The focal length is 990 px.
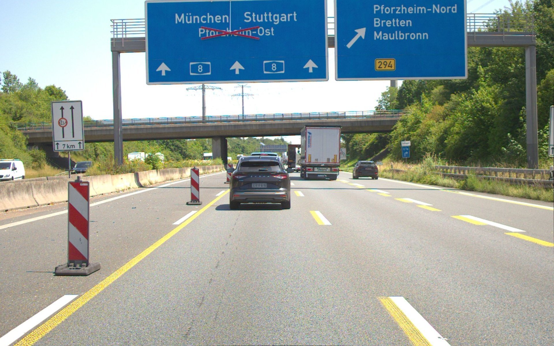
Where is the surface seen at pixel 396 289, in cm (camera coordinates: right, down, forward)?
(141, 139, 1153)

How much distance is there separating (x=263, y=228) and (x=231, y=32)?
29999 millimetres

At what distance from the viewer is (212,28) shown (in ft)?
165

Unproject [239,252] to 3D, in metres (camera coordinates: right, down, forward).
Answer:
(-0.57, 1.34, 16.10)

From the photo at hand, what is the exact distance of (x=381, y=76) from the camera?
5045 centimetres

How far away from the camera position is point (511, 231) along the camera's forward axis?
21519 mm

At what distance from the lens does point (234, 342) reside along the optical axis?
8.20 meters

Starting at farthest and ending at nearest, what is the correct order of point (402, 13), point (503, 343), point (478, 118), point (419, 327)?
point (478, 118), point (402, 13), point (419, 327), point (503, 343)

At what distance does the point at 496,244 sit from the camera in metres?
18.3

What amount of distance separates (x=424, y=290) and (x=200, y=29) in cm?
4014

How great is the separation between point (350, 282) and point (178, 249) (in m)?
5.09

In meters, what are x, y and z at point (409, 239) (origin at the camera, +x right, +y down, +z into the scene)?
(2.60, 1.35, 19.19)

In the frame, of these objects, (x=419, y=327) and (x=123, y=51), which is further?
(x=123, y=51)

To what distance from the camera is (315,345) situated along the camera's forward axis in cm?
813

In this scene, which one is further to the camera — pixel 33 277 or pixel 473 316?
pixel 33 277

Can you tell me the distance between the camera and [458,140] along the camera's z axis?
76847mm

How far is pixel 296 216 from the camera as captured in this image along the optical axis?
87.5 feet

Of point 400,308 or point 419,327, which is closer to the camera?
point 419,327

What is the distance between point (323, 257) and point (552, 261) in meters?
3.52

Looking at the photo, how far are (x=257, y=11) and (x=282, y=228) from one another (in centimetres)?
3050

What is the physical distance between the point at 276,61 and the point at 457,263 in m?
36.4

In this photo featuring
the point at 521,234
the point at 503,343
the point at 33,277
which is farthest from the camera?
the point at 521,234

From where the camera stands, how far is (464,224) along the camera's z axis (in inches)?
945
